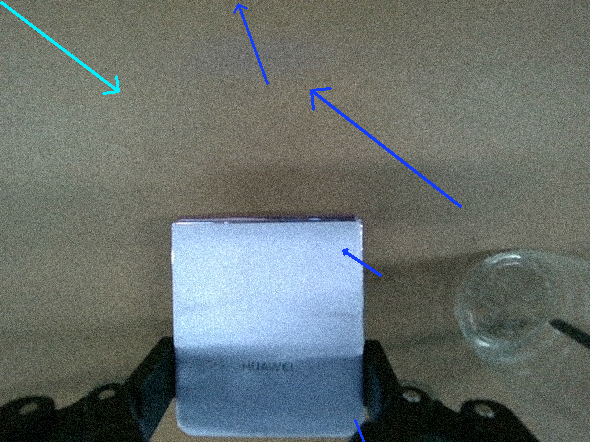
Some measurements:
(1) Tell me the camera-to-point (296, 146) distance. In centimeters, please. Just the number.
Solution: 16.6
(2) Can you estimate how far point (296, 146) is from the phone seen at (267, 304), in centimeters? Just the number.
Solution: 7.5
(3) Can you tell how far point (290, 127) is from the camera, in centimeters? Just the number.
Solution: 16.4
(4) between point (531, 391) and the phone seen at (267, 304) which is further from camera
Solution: point (531, 391)
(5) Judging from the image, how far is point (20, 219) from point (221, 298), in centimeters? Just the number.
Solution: 10.3
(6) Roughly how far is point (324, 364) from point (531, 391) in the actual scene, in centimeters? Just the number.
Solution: 15.3
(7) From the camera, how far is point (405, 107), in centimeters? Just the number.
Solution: 16.8
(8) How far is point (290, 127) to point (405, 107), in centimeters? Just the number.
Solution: 5.5
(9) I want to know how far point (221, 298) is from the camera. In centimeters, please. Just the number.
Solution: 13.5
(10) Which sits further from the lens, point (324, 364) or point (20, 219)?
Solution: point (20, 219)
